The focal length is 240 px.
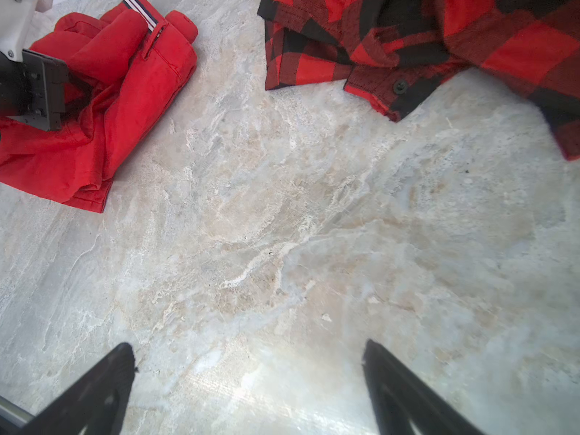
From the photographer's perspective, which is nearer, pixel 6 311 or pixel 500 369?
pixel 500 369

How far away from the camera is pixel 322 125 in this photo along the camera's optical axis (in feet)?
0.88

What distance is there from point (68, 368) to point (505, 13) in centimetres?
53.4

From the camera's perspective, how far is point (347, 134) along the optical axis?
0.859ft

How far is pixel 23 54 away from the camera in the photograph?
19.8 cm

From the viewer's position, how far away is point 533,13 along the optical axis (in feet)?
0.63

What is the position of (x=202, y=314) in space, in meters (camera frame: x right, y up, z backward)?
(-0.096, -0.098, -0.252)

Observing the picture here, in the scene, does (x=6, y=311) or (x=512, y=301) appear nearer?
(x=512, y=301)

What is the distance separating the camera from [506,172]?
22.7 cm

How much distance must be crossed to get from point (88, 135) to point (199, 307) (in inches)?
9.63

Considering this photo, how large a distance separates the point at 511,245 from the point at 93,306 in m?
0.44

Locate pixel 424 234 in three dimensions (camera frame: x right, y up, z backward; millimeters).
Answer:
(111, -13, -229)

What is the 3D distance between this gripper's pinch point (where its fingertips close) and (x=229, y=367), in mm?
174

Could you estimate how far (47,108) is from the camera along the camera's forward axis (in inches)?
8.35

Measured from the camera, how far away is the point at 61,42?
26.3 centimetres

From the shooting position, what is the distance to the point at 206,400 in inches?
9.18

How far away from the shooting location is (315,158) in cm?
26.4

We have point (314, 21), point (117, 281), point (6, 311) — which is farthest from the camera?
point (6, 311)

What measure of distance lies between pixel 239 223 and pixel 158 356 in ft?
0.54

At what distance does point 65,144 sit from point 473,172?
43.6cm

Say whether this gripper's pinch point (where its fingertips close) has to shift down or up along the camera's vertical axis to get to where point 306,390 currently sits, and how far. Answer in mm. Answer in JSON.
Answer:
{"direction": "down", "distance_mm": 92}

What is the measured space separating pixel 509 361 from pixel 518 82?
190mm

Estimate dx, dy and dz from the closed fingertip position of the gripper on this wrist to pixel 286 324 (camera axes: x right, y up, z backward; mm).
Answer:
(11, -45, -141)

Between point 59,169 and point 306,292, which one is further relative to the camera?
point 59,169

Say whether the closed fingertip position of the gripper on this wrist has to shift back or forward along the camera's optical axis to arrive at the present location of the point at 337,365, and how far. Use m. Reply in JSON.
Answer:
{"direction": "forward", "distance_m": 0.127}

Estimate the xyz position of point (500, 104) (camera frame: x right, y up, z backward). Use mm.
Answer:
(176, 90, -239)

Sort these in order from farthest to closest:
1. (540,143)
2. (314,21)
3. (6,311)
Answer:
(6,311) > (314,21) > (540,143)
